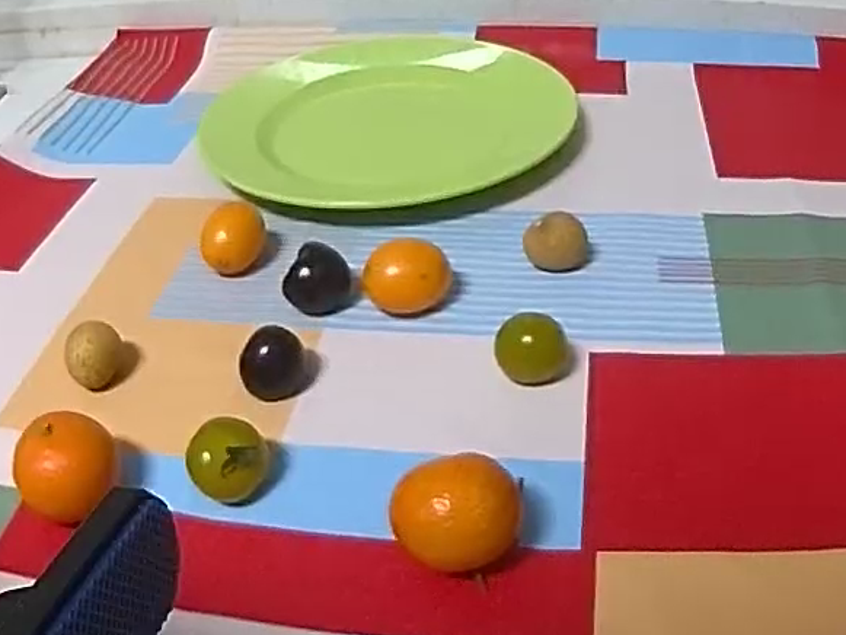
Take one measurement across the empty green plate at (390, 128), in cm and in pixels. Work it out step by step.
Real span ≈ 21.9 cm
Edge pixels: (198, 131), (577, 114)
Span in the image = sqrt((577 - 198)^2 + (131 - 114)^2) = 379 px
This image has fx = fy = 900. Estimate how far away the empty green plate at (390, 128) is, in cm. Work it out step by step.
Depth = focal length * real span / span in the image = 900 * 21.9 / 379 = 52.0 cm
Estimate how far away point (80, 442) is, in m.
0.269
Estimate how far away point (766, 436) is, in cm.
31.8
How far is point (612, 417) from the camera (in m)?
0.329
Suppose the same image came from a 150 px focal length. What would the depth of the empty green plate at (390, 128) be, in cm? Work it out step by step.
Depth = focal length * real span / span in the image = 150 * 21.9 / 379 = 8.7 cm
